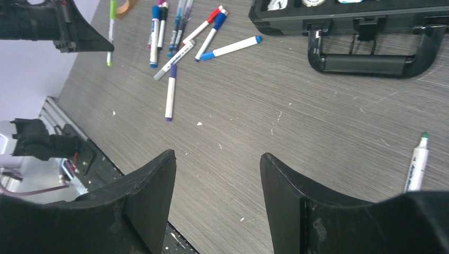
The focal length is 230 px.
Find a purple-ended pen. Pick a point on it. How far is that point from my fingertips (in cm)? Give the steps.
Where the fingertips would meet: pixel (217, 157), depth ≈ 14.9 cm
Purple-ended pen: pixel (173, 69), depth ≈ 48.6 cm
Ahead = object depth - fingertip depth = 48.6 - 14.9 = 33.7 cm
Right of the fingertips ≈ -9.9 cm
Down from the fingertips ≈ -14.7 cm
Distance = √(ahead² + right² + down²) = √(33.7² + (-9.9)² + (-14.7)²) = 38.1 cm
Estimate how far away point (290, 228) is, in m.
0.085
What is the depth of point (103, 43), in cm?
48.6
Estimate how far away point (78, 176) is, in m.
0.615
